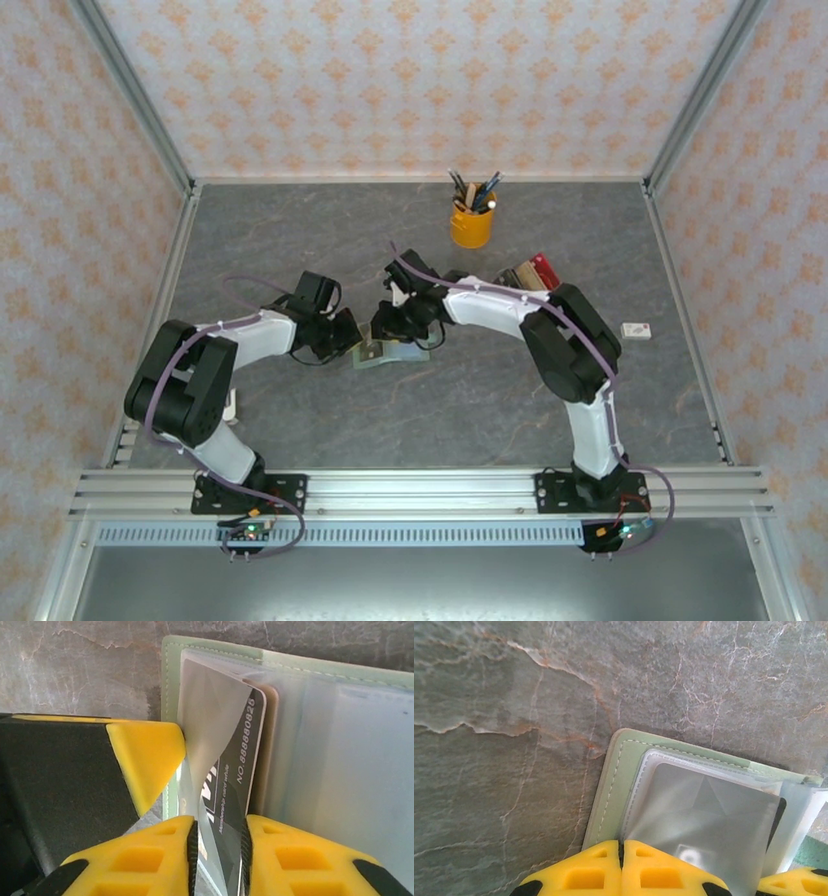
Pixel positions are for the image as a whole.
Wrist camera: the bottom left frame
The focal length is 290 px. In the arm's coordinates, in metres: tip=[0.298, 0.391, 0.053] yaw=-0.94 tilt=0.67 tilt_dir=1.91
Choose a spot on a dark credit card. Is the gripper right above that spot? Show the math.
Dark credit card: pixel (239, 754)
Spot straight below the gripper: (239, 810)
Offset right in the picture: about -0.002 m
Offset up in the picture: about 0.020 m
Picture right, in the arm's axes = (cos(yaw), sin(yaw)) = (cos(-0.94), sin(-0.94)) = (0.590, -0.808)
Picture up, in the arm's axes = (-sin(yaw), cos(yaw)) = (0.808, 0.590)
Move = offset right * picture right + offset up * picture up = -0.002 * (0.590, -0.808) + 0.020 * (0.808, 0.590) = (0.015, 0.013) m
Goal = tip + move = (0.298, 0.391) + (0.015, 0.013) = (0.313, 0.404) m
Length of the move = sqrt(0.015^2 + 0.013^2) = 0.01985 m
Lined up (within 0.02 m)? 0.01985 < 0.02, so yes
